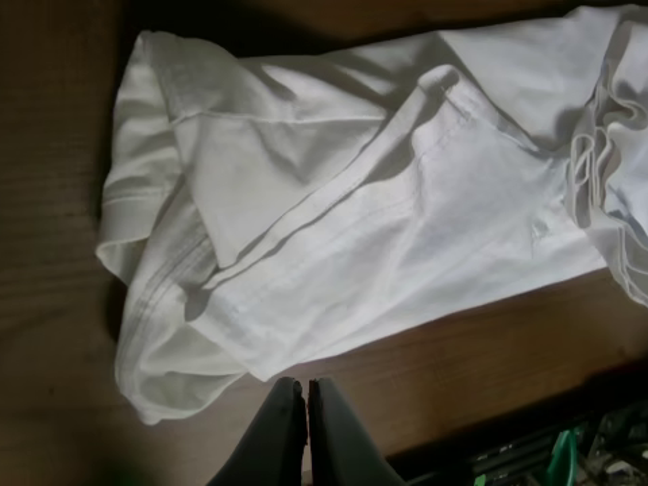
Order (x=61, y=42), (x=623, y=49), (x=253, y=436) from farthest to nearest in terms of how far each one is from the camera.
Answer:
1. (x=623, y=49)
2. (x=61, y=42)
3. (x=253, y=436)

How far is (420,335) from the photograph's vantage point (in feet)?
0.983

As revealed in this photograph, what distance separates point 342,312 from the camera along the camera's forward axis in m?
0.207

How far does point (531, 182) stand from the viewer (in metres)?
0.223

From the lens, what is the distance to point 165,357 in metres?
0.203

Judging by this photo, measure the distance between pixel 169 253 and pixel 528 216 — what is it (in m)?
0.187

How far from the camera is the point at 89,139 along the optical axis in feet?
0.573

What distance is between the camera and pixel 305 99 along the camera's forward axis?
0.575 feet

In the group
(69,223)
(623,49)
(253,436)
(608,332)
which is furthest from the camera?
(608,332)

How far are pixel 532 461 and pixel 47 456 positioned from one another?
38.5 centimetres

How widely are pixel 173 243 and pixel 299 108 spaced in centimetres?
7.6

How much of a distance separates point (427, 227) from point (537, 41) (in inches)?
4.36

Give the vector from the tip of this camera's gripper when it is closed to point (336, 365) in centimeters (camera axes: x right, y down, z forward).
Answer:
(1.3, 4.5, 18.8)

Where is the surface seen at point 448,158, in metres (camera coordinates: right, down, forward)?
(0.056, -0.038, 0.201)

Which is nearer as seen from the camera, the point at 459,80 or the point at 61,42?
the point at 61,42

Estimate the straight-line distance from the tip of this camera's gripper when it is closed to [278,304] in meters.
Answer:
0.097

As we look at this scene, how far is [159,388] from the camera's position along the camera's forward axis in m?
0.211

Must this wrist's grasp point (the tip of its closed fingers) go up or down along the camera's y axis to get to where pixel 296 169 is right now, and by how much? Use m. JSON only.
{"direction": "up", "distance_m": 0.064}

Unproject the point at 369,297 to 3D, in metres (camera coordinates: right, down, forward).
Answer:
(0.021, 0.026, 0.209)

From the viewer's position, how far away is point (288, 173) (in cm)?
17.6

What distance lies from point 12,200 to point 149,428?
149 mm

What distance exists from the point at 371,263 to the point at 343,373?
0.381ft

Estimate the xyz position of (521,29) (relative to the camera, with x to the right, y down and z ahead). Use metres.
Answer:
(0.097, -0.105, 0.217)

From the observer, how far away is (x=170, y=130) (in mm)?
172

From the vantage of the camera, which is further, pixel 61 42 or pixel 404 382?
pixel 404 382

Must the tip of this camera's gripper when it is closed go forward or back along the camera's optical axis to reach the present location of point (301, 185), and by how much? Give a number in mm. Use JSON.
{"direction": "forward", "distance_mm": 82}

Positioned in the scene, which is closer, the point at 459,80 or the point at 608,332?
the point at 459,80
